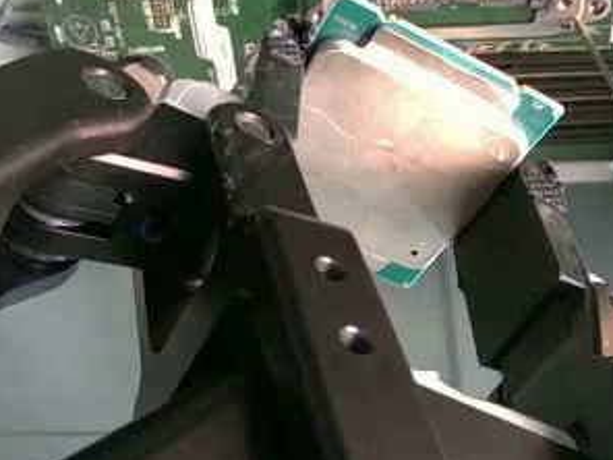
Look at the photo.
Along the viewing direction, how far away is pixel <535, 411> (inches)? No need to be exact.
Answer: Approximately 4 inches.
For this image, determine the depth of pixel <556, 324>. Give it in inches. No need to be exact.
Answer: Approximately 5 inches.
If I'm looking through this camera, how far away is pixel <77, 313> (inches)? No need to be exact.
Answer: Approximately 11 inches.
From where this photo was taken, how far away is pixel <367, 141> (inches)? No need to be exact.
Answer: Approximately 6 inches.
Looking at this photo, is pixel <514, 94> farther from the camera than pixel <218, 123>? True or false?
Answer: True.
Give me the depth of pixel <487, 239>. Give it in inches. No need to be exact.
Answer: Approximately 6 inches.
